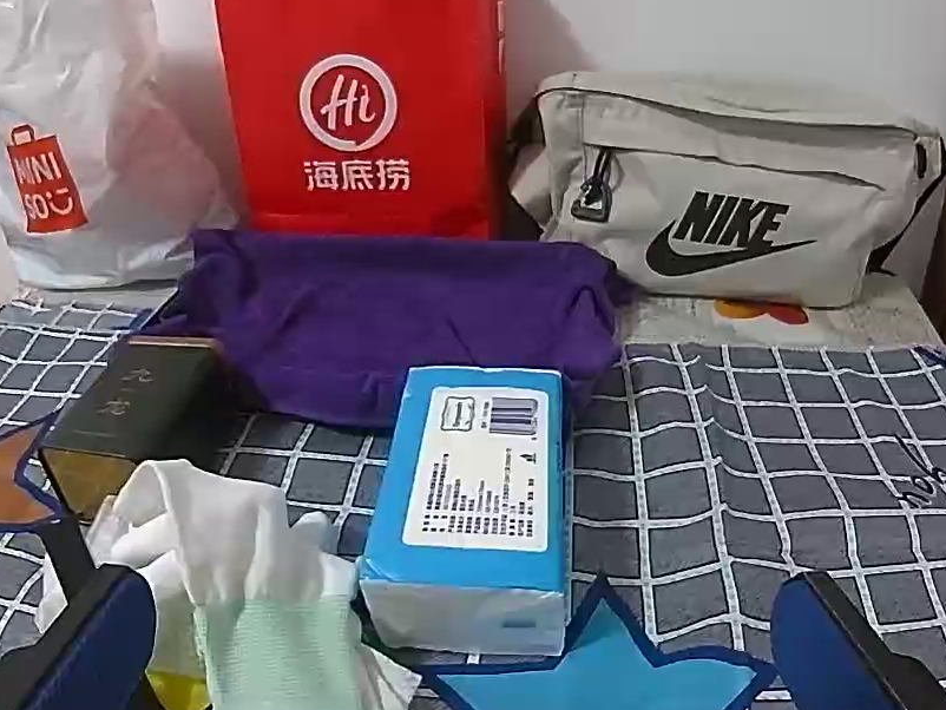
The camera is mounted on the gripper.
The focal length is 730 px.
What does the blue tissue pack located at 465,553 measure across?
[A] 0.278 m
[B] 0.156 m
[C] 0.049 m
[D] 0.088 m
D
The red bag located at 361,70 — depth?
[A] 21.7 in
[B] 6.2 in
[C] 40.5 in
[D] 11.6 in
A
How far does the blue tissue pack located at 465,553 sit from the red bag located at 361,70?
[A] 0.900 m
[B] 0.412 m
B
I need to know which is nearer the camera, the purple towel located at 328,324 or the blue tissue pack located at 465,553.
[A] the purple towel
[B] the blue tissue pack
B
